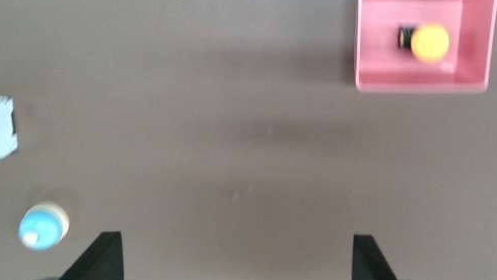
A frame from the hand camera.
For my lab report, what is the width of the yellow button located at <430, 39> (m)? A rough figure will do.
About 0.04 metres, judging by the image.
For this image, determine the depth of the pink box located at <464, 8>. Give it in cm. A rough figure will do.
Its depth is about 47 centimetres.
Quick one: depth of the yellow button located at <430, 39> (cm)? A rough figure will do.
The camera is 41 centimetres from the yellow button located at <430, 39>.
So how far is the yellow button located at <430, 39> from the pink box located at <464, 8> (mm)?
Looks like 103 millimetres.
